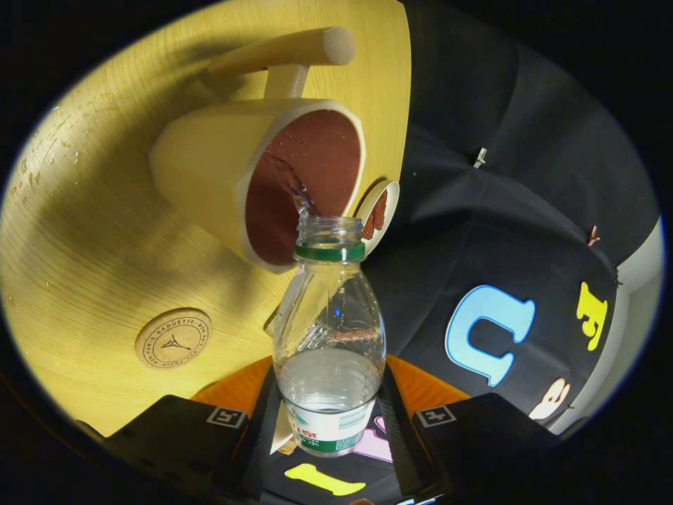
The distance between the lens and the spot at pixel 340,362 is 91mm.
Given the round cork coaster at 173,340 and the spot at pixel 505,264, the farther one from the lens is the spot at pixel 505,264.
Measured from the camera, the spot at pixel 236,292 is 251mm away.
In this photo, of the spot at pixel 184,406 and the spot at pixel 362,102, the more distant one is the spot at pixel 362,102.
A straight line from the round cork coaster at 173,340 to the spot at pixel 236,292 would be 102mm long.
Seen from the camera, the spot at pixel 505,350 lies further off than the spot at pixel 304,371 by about 379mm.
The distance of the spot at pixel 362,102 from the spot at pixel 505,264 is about 687mm.
